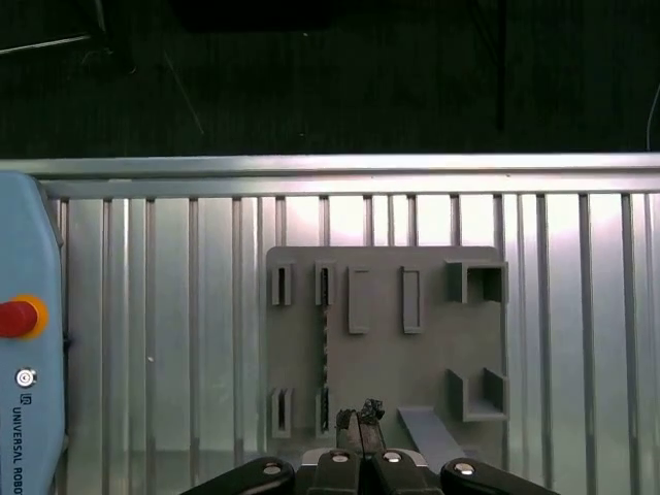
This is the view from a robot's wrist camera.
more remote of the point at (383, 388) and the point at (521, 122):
The point at (521, 122)
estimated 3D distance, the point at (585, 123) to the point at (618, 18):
346 millimeters
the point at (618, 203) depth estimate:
374 millimeters
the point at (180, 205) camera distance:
371 millimeters
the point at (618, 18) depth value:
1227 millimeters
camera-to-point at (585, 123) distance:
1205 millimeters
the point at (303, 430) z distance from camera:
359 millimeters
